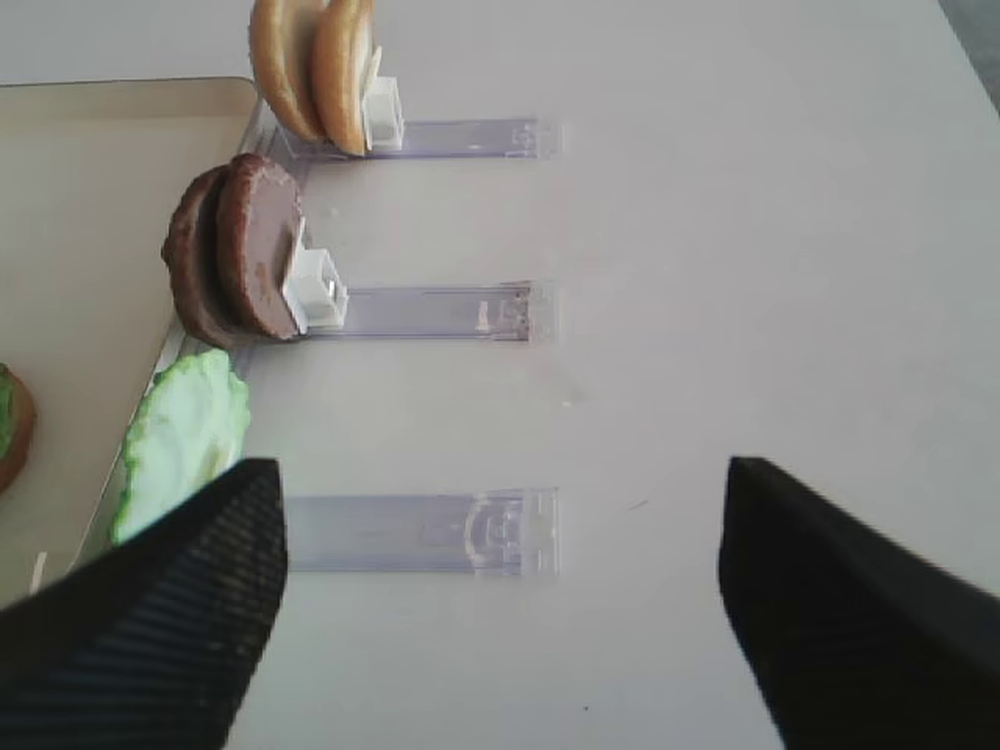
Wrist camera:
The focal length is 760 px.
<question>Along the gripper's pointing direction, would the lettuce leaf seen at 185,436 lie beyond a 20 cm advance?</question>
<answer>no</answer>
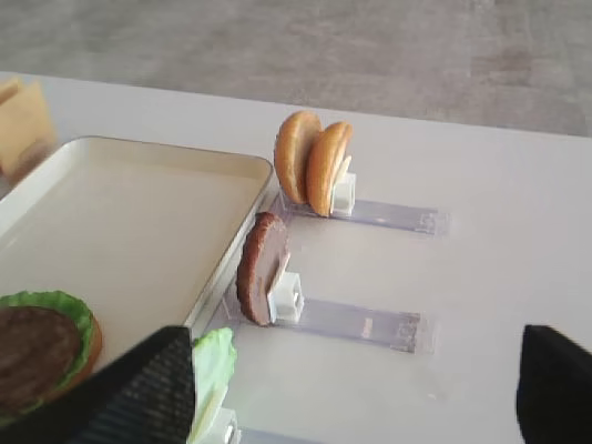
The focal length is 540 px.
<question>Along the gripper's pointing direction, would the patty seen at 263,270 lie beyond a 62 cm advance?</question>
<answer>no</answer>
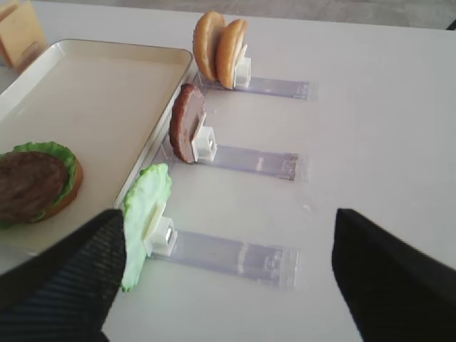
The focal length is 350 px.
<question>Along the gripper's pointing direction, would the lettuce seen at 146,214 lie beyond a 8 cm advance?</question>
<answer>yes</answer>
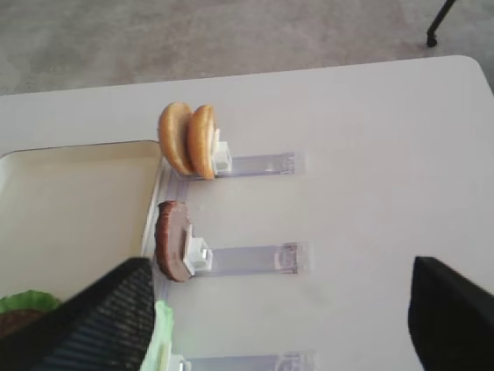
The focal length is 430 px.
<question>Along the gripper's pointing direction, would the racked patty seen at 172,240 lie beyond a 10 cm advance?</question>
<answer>yes</answer>
